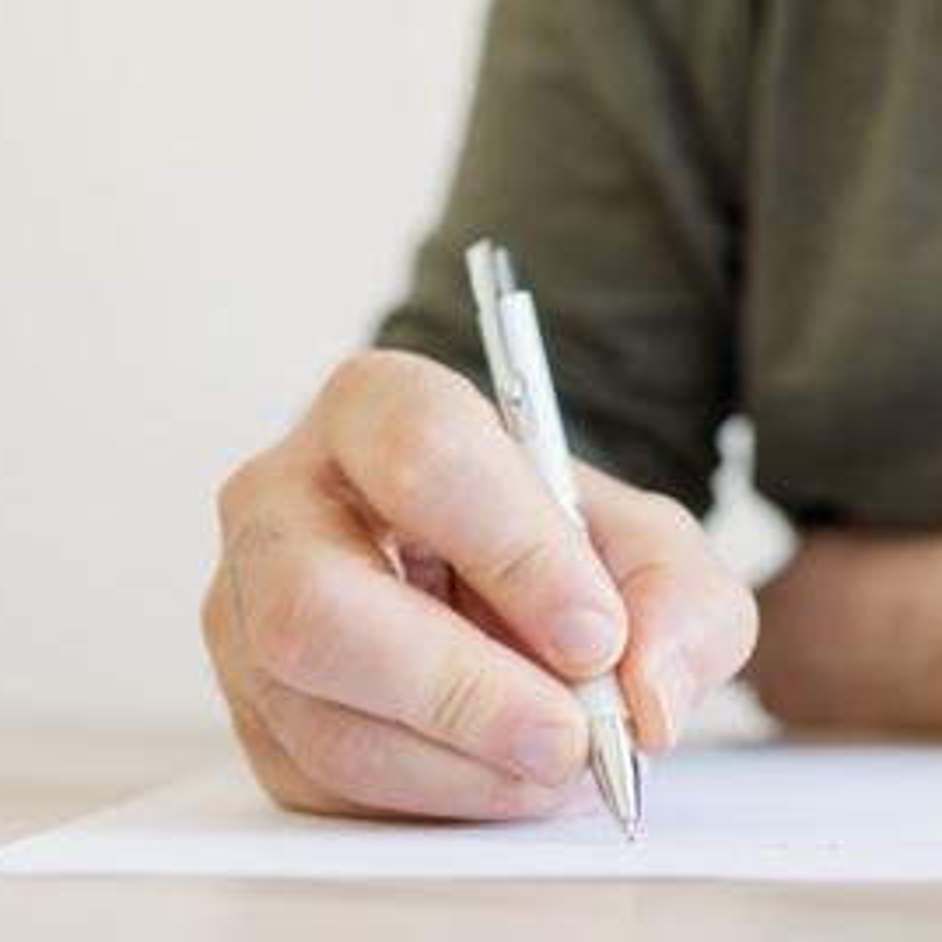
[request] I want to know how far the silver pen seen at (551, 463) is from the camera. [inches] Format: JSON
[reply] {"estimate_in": 25.8}
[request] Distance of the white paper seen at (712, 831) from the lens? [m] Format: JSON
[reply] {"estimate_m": 0.632}
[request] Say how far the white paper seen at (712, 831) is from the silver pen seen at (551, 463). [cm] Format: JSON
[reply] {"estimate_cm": 8.3}
